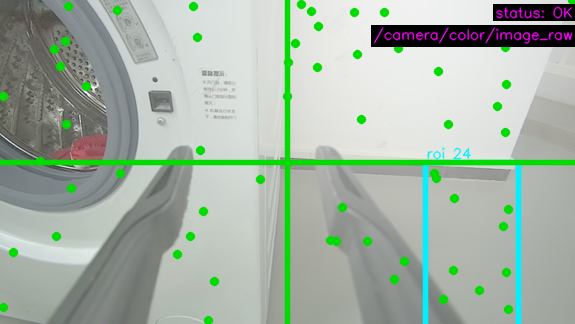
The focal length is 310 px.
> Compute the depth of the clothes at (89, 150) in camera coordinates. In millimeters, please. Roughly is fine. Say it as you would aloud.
Four hundred sixty-four millimetres.
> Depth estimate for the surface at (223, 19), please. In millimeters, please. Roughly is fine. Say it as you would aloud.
Two hundred thirty-four millimetres.
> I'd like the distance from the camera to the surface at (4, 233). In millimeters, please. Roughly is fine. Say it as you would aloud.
Four hundred twenty-three millimetres.
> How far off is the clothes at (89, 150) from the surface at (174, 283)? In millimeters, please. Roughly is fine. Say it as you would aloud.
Two hundred forty-seven millimetres.
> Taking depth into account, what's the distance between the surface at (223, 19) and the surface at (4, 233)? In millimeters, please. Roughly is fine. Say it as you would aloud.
Four hundred seventy-four millimetres.
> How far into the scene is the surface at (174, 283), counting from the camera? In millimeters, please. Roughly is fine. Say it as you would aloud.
Four hundred thirty-one millimetres.
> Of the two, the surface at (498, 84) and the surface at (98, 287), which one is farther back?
The surface at (498, 84).
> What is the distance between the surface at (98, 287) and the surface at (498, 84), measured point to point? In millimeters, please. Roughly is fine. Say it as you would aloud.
One thousand millimetres.
